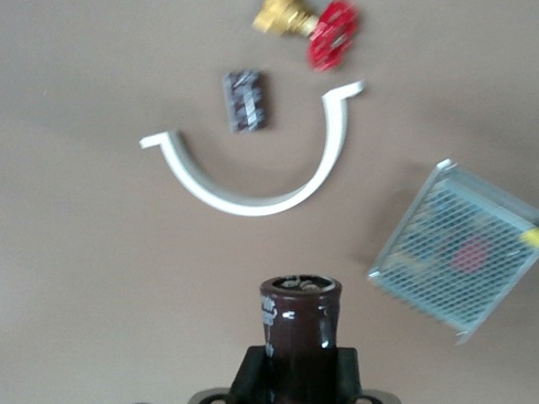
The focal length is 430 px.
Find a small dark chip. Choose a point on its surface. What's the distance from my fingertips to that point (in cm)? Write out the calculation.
Where the fingertips would meet: pixel (300, 386), depth ≈ 16.4 cm
Small dark chip: pixel (245, 101), depth ≈ 34.7 cm
Forward = object depth - fingertip depth = 34.7 - 16.4 = 18.3 cm
Right of the fingertips ≈ -5.7 cm
Down from the fingertips ≈ -16.2 cm
Straight-line distance = √(forward² + right² + down²) = √(18.3² + (-5.7)² + (-16.2)²) = 25.1 cm
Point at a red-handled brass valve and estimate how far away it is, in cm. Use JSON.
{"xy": [329, 34], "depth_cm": 29.8}
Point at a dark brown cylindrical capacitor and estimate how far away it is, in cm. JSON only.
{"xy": [300, 341], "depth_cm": 14.4}
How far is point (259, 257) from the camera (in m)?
0.430
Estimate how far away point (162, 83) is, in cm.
37.7
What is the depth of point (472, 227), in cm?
34.2
